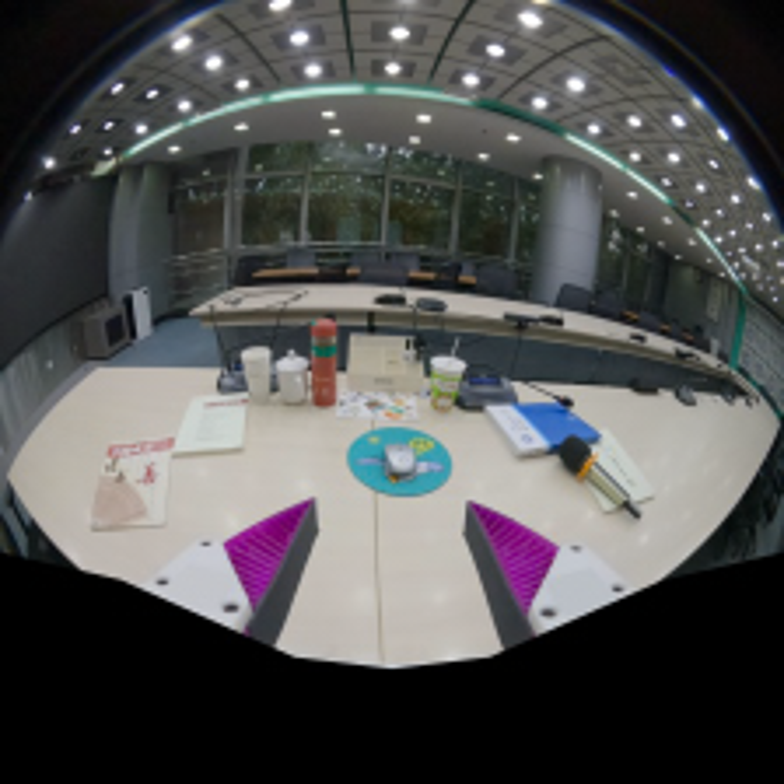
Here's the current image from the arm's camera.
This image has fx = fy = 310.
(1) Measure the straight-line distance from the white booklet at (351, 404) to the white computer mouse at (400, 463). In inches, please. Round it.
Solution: 11 inches.
